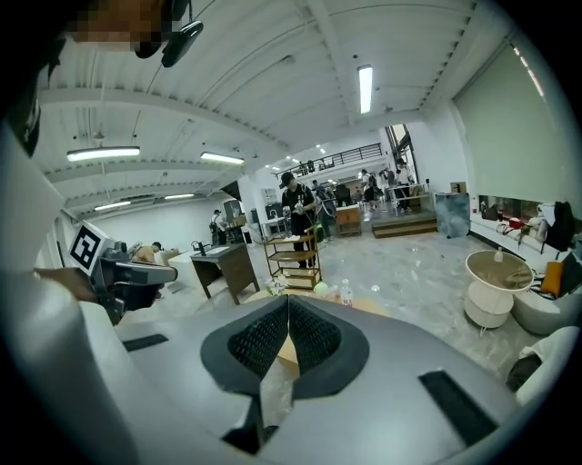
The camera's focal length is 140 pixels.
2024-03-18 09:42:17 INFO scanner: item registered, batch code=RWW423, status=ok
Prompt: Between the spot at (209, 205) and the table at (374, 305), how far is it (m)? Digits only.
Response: 6.48

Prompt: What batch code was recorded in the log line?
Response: The batch code recorded was RWW423.

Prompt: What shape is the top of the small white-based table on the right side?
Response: Round

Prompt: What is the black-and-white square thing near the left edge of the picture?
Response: It is a printed marker tag with a black-and-white pattern.

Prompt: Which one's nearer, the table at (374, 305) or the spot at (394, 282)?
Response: table at (374, 305)

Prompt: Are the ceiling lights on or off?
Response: On

